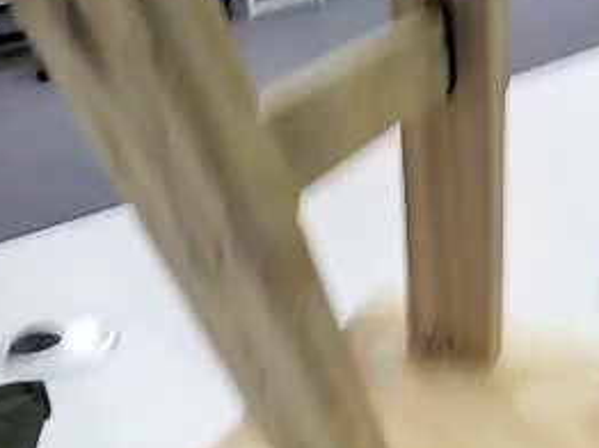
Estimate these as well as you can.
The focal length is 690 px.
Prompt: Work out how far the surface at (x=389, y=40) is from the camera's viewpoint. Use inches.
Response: Maybe 8.3 inches.

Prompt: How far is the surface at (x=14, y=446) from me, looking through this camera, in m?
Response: The surface at (x=14, y=446) sits about 0.086 meters away.

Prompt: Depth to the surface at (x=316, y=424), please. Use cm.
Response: Roughly 18.0 centimeters from the viewpoint.

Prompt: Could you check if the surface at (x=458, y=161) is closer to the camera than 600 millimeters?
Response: yes

